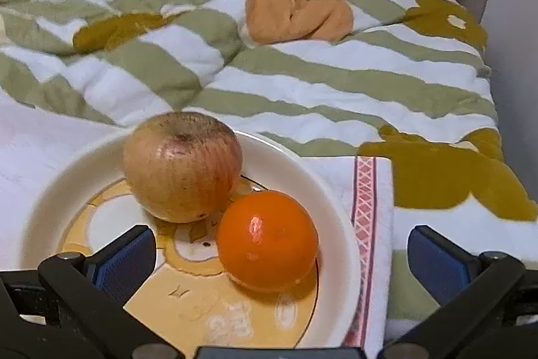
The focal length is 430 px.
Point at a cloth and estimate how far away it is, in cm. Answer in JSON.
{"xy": [3, 150], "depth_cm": 29.6}
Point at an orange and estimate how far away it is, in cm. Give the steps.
Location: (264, 236)
Edges: (266, 190), (266, 292)
Apparent size = 292 - 190 = 102 px
Actual size ≈ 5.7 cm
Distance from the camera = focal length * actual size / apparent size = 430 * 5.7 / 102 = 24.0 cm
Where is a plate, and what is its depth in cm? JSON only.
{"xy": [191, 303], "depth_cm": 23.3}
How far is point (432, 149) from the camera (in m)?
0.496
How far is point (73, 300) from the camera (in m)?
0.072
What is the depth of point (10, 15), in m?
0.708
